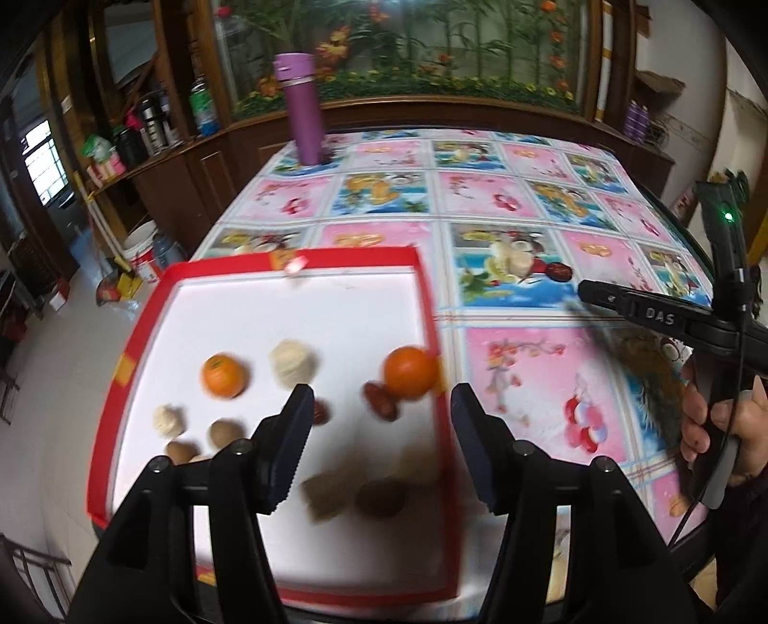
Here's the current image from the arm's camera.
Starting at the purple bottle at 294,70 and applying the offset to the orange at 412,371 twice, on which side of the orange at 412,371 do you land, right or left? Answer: Right.
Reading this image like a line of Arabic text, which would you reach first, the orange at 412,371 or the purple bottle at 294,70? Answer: The orange.
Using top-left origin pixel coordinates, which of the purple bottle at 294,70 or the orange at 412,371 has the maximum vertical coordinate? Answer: The orange.
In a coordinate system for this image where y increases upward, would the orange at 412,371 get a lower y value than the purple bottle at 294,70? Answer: Yes.
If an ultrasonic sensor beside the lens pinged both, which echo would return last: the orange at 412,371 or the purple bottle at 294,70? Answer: The purple bottle.
